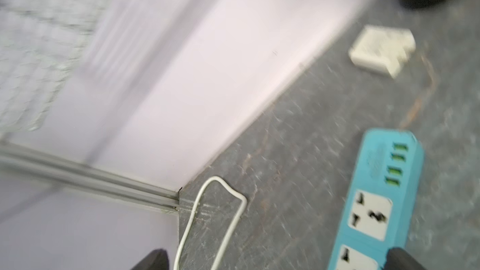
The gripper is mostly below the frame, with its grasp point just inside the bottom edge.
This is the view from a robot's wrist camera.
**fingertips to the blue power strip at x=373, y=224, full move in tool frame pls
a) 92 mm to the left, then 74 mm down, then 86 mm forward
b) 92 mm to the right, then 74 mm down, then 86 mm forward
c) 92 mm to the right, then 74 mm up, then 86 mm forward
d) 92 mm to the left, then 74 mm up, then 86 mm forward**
b

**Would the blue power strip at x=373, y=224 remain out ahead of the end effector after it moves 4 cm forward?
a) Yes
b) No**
a

